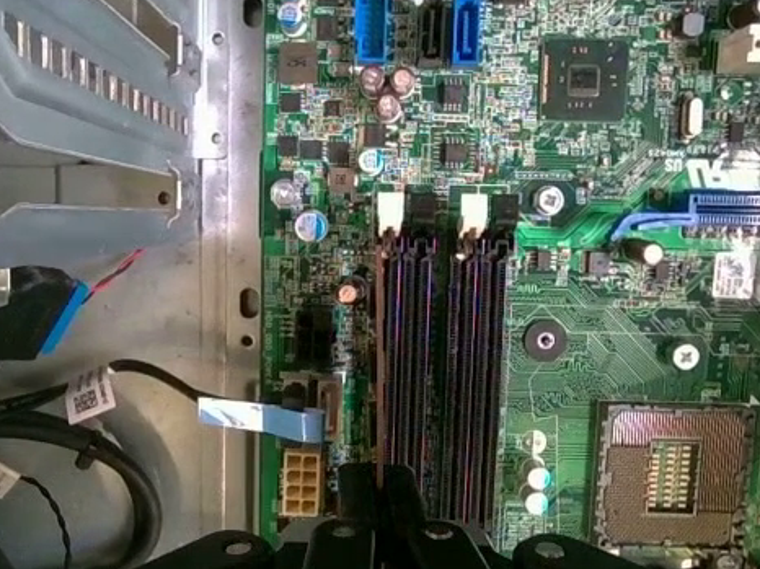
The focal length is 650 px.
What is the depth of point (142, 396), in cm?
20.3
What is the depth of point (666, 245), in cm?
18.0
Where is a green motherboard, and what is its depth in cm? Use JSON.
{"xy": [672, 304], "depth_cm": 18.1}
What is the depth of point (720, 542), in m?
0.186
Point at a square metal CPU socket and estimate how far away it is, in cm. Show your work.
Position in the image: (672, 458)
Endpoints: (598, 473), (746, 479)
Size in pixels = sqrt((746 - 598)^2 + (479 - 473)^2) = 148 px
Physical size: about 4.3 cm
Distance from the camera = focal length * physical size / size in pixels = 650 * 4.3 / 148 = 18.9 cm
